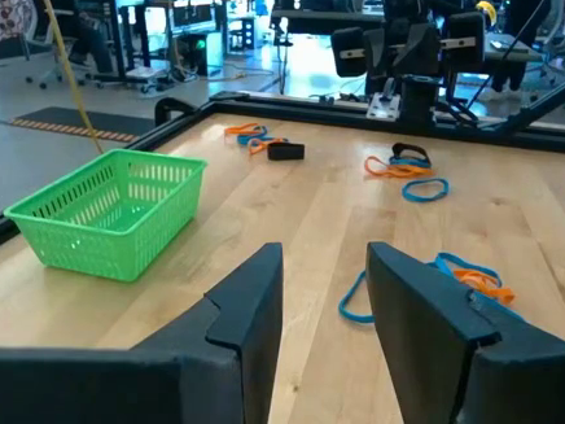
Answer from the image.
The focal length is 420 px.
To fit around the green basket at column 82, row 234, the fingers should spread 16 cm.
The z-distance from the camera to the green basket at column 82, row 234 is 31 cm.
